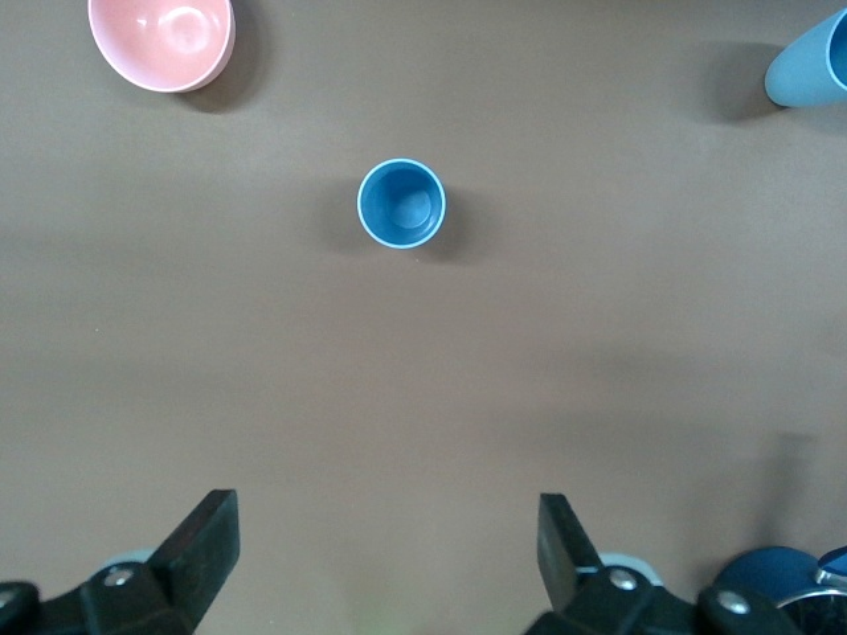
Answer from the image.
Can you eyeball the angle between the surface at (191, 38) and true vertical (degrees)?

About 87°

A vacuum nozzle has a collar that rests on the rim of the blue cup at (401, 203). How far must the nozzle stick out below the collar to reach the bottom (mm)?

About 102 millimeters

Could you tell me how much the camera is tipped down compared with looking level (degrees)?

About 78°

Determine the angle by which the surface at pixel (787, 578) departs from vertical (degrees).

About 3°

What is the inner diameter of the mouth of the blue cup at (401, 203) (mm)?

About 70 millimeters

